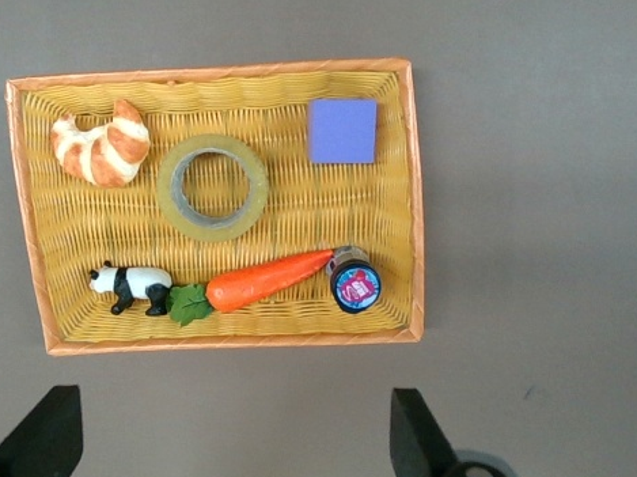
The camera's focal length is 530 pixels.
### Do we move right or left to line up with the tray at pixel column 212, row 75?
left

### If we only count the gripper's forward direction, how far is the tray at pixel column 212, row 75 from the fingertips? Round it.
14 in

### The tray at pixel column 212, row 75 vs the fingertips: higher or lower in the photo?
higher

